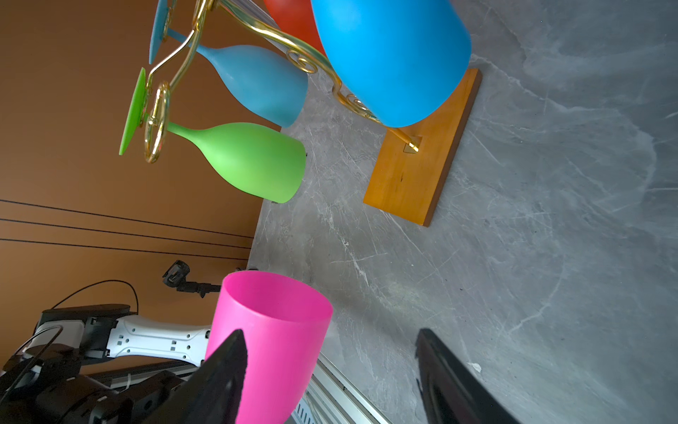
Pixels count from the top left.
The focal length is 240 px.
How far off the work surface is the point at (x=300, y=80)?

192 mm

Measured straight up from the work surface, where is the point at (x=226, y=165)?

258 mm

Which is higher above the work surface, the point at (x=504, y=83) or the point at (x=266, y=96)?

the point at (x=266, y=96)

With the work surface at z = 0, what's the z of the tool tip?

263 mm

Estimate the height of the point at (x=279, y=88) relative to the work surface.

214 mm

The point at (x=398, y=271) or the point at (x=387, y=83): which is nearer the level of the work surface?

the point at (x=398, y=271)

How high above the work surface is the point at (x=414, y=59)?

220 mm

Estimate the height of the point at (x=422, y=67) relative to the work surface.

212 mm

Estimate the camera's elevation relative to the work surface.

335 mm

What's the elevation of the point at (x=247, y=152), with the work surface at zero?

245 mm

